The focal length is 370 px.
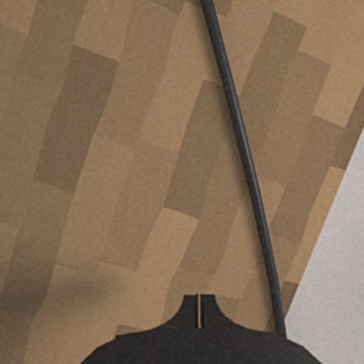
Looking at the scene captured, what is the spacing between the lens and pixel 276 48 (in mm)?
160

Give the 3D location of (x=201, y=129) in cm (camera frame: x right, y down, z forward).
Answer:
(0.9, -2.3, 16.3)

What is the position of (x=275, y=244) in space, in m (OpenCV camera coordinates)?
(0.045, 0.030, 0.178)

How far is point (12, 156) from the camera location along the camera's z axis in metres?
0.154

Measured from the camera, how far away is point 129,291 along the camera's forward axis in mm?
173

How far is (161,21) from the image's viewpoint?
0.152m

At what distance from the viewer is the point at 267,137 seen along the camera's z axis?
0.548 feet

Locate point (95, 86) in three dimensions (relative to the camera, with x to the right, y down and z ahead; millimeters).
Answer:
(-35, -39, 153)

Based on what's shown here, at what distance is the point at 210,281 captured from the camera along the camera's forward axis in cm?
17.7

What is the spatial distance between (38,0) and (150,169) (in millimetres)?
78

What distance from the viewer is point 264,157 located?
0.169m

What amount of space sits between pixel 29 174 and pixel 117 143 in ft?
0.125

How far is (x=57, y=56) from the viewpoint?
0.490 ft

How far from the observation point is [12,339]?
0.170 metres
